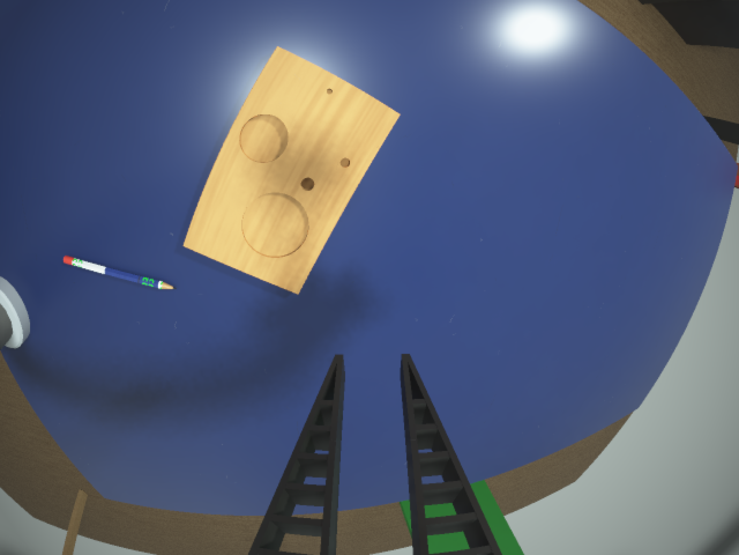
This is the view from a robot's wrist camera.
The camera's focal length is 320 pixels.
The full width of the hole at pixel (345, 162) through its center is 7 mm.
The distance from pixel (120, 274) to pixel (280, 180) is 170 mm.
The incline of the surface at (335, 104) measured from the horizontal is 0 degrees.
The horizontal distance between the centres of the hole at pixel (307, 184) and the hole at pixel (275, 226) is 41 mm.
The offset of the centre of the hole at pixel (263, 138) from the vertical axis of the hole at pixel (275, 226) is 68 mm.
